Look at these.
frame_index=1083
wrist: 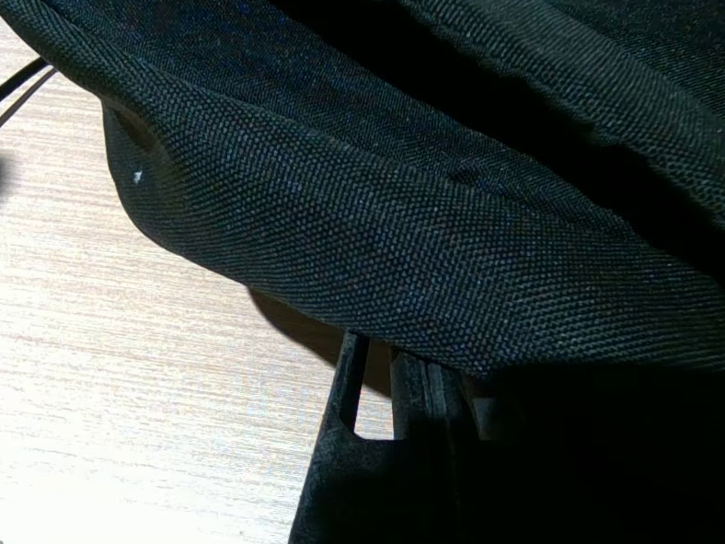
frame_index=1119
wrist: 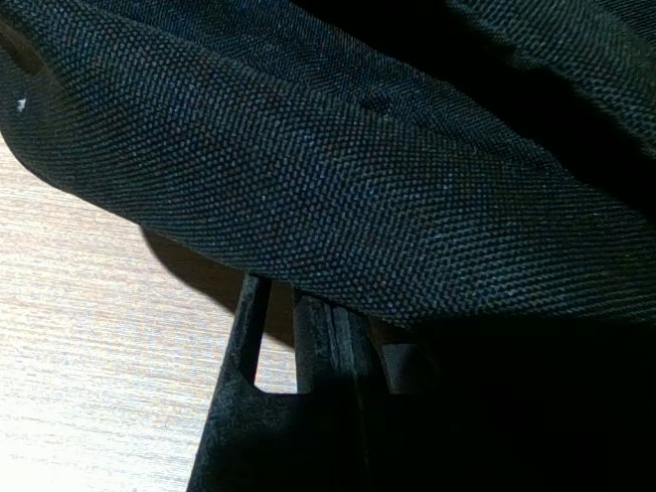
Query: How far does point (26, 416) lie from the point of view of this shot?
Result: 20.3 centimetres
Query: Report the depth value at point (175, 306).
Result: 22.6 centimetres
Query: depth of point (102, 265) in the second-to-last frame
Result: 24.5 centimetres
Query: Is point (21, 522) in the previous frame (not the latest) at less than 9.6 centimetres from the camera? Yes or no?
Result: no
